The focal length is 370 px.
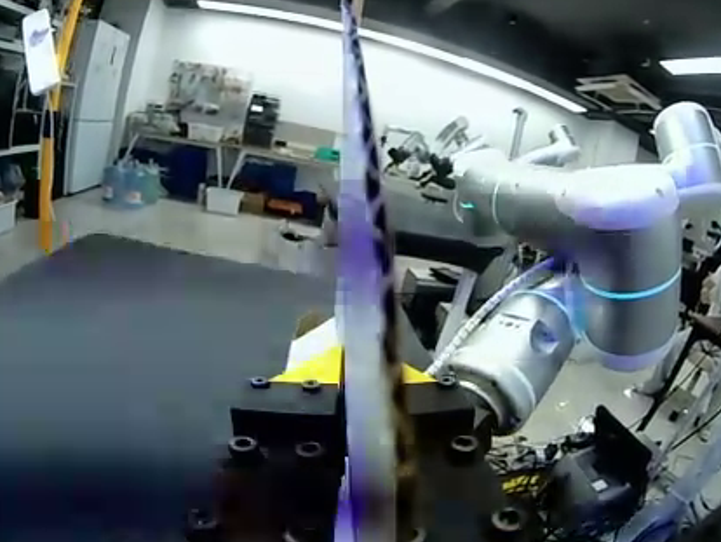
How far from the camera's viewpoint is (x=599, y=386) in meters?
1.918

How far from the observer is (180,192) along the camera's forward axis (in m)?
4.056

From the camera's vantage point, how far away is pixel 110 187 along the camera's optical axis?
119.97 inches

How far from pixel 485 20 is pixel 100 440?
218.79 inches

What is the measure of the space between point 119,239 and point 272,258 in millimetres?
1706

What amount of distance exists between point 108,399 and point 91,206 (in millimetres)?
3623

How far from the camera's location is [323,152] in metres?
4.348

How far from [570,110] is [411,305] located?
515.1cm

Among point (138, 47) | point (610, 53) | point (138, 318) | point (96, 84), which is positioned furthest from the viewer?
point (610, 53)

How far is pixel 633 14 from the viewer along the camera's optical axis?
2.421 meters

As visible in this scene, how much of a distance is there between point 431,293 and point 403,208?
624mm

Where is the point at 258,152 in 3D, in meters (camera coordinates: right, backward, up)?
(-1.187, -3.988, 1.350)

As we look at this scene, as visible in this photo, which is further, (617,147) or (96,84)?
(617,147)

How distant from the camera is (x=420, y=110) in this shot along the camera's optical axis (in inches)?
184.02

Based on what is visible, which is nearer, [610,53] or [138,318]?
[138,318]

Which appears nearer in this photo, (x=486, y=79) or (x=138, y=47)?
(x=138, y=47)

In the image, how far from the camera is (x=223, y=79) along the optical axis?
4.115 m

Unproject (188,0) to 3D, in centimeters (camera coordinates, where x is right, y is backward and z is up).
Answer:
(-230.8, -349.3, 347.0)

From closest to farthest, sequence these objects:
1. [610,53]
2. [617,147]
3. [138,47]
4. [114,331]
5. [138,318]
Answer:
[114,331] < [138,318] < [138,47] < [610,53] < [617,147]

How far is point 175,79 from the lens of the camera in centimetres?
399.3

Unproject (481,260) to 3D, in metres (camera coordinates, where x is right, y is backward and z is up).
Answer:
(0.506, -1.487, 0.034)

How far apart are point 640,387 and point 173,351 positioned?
2726mm

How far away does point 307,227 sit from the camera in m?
4.067
